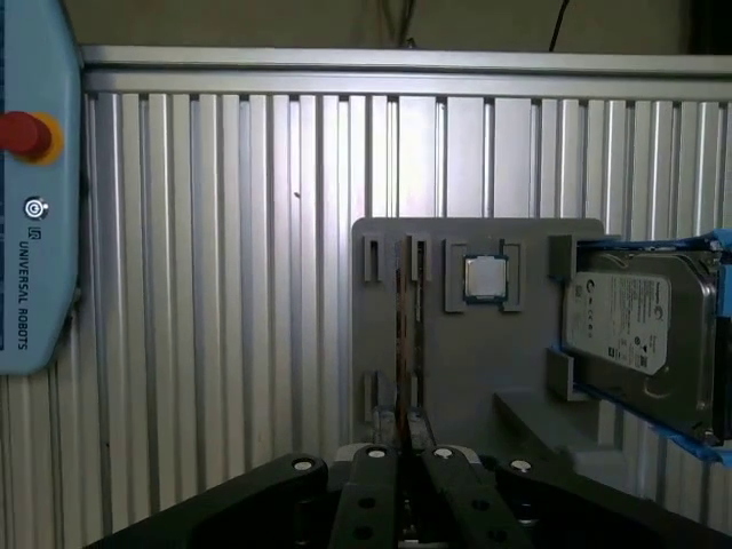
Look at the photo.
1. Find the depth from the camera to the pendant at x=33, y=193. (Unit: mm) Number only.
320
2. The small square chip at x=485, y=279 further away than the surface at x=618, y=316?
Yes.
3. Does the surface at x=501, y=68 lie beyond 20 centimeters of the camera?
Yes.
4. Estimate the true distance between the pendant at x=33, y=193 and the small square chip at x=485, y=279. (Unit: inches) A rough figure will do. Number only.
13
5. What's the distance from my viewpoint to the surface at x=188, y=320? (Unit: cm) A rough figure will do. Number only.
37
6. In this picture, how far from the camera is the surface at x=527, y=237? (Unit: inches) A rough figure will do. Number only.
14
